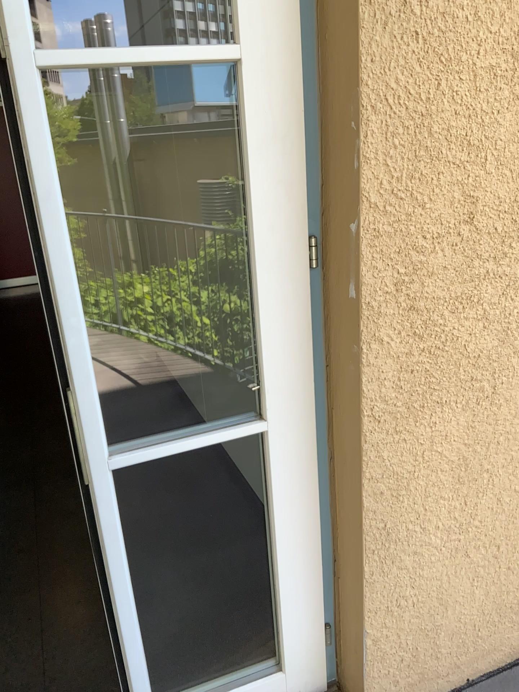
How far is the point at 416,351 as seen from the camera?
128cm

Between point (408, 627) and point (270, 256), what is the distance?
1064mm

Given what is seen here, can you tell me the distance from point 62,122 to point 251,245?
43 cm

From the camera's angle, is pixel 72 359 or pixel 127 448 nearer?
pixel 72 359

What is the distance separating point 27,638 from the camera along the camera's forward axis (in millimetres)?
1984

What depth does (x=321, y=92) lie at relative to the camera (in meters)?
1.15

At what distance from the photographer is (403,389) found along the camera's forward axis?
1.30m

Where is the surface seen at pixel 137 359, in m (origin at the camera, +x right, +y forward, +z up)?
(-0.92, 4.40, -0.16)

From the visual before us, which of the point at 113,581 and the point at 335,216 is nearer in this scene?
the point at 335,216

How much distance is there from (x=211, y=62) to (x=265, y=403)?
2.36 ft

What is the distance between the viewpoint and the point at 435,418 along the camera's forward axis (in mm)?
1357

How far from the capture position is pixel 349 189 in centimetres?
114

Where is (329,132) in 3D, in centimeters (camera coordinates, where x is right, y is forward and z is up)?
(14, 116, 41)

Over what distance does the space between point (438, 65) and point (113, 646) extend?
1.54m

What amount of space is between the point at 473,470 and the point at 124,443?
0.86m

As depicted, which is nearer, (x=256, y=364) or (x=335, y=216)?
(x=335, y=216)

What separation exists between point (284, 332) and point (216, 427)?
0.87 feet

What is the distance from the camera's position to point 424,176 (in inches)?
44.9

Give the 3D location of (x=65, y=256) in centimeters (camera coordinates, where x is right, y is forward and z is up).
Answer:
(-37, 109, 15)

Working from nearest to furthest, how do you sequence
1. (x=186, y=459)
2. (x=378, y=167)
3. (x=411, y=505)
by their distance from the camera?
1. (x=378, y=167)
2. (x=411, y=505)
3. (x=186, y=459)

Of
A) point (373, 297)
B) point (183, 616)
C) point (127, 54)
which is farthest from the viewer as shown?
point (183, 616)

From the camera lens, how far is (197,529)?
2422 mm

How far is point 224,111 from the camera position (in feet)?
6.68
